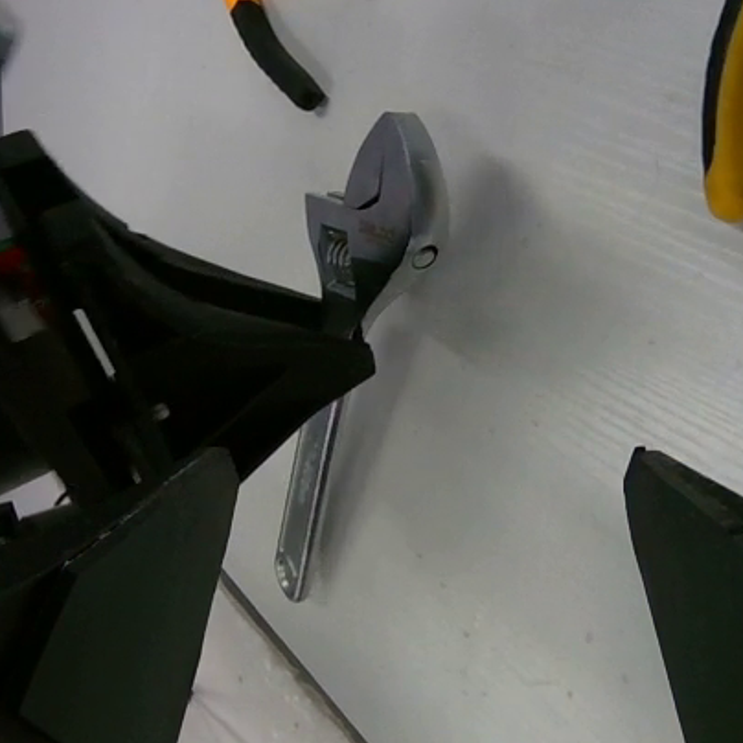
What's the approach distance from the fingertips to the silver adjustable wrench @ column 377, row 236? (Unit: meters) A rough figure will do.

0.09 meters.

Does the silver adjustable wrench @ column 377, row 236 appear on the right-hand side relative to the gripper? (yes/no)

No.

